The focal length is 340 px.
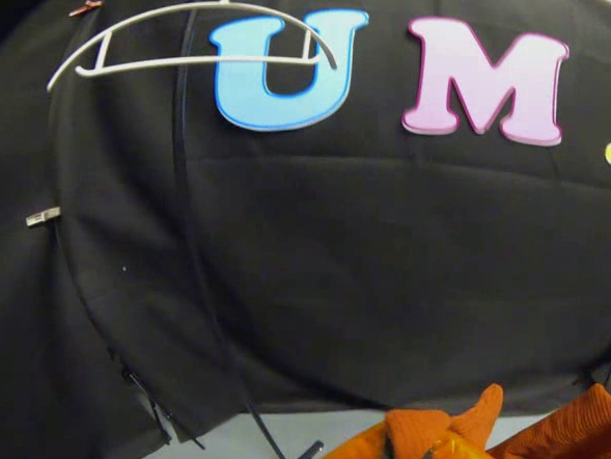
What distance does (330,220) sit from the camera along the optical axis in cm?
65.4

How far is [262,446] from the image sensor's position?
90.8cm

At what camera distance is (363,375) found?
826 mm

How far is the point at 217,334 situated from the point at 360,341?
14.37 inches

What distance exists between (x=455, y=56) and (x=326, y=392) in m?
1.015

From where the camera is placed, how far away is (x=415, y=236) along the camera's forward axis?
64.1cm

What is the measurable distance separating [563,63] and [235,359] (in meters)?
1.149

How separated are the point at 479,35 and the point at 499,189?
1.197 ft

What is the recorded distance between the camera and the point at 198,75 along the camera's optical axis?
596 millimetres

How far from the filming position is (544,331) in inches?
27.30

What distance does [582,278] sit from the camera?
61.3cm

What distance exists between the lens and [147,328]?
2.904 ft

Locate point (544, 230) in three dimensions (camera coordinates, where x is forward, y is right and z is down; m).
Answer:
(0.586, 0.511, -0.013)

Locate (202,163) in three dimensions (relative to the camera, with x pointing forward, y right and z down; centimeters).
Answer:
(65.1, -21.7, -15.3)

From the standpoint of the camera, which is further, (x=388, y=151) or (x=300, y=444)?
(x=300, y=444)

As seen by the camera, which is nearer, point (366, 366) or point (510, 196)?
point (510, 196)
